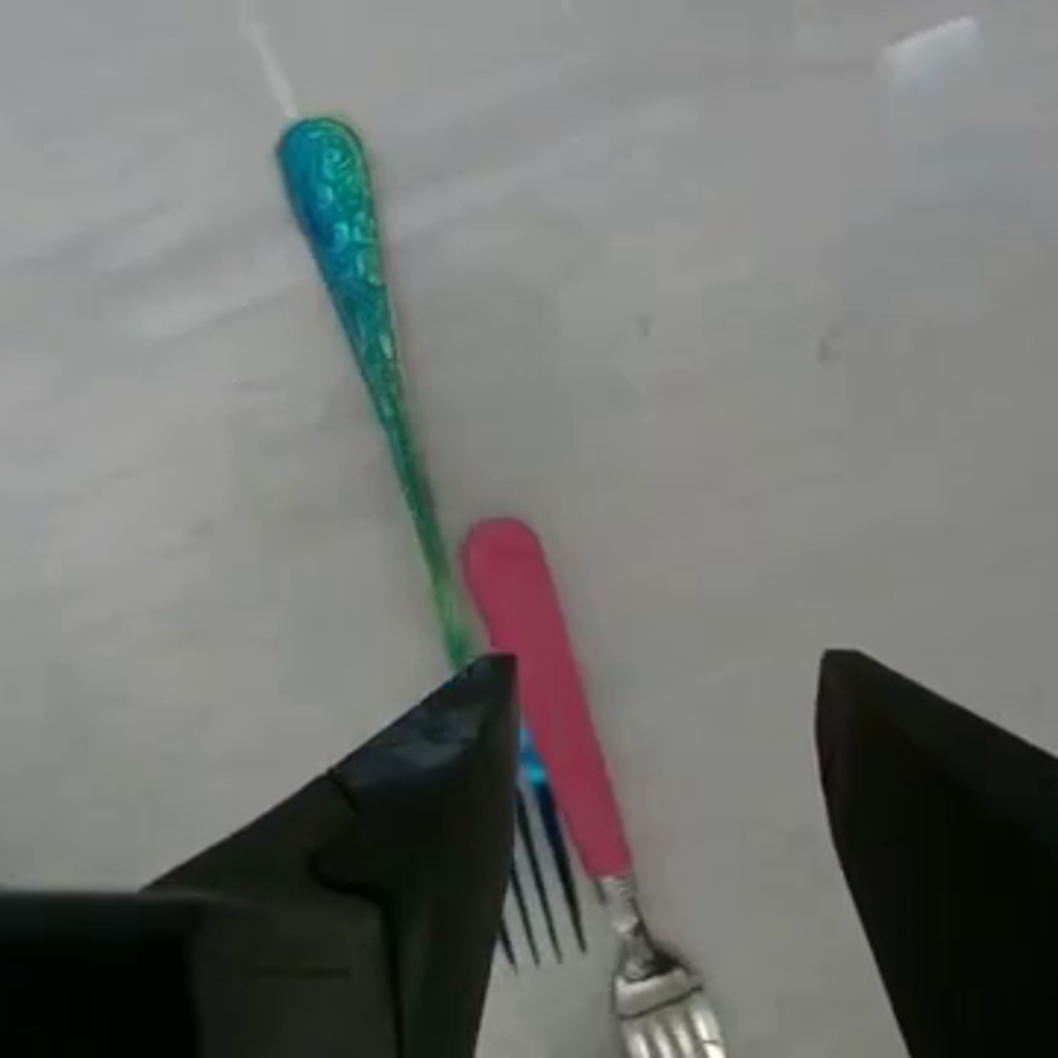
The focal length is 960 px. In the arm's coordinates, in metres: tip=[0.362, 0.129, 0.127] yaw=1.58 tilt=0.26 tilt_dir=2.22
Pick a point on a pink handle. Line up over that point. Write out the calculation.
Pink handle: at (506, 568)
Where the gripper would land: (504, 523)
Gap right in the image ≈ 0.001 m
Gap up in the image ≈ -0.010 m
Image right, in the arm's axes = (cos(yaw), sin(yaw)) = (cos(1.58), sin(1.58)) = (-0.009, 1.000)
Image up, in the arm's axes = (-sin(yaw), cos(yaw)) = (-1.000, -0.009)
Move = gap right × image right + gap up × image up = 0.001 × (-0.009, 1.000) + (-0.010) × (-1.000, -0.009) = (0.010, 0.001) m
Target = tip + move = (0.362, 0.129) + (0.010, 0.001) = (0.372, 0.130) m
Distance to move = √(0.010² + 0.001²) = 0.010 m
Lined up before moving (within 0.02 m)? 0.010 < 0.02, so yes
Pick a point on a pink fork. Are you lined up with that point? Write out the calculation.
Pink fork: at (662, 1009)
Where the gripper would land: (504, 523)
Gap right in the image ≈ 0.044 m
Gap up in the image ≈ -0.141 m
Image right, in the arm's axes = (cos(yaw), sin(yaw)) = (cos(1.58), sin(1.58)) = (-0.009, 1.000)
Image up, in the arm's axes = (-sin(yaw), cos(yaw)) = (-1.000, -0.009)
Move = gap right × image right + gap up × image up = 0.044 × (-0.009, 1.000) + (-0.141) × (-1.000, -0.009) = (0.141, 0.045) m
Target = tip + move = (0.362, 0.129) + (0.141, 0.045) = (0.503, 0.174) m
Distance to move = √(0.141² + 0.045²) = 0.148 m
Lined up (within 0.02 m)? 0.148 ≥ 0.02, so no
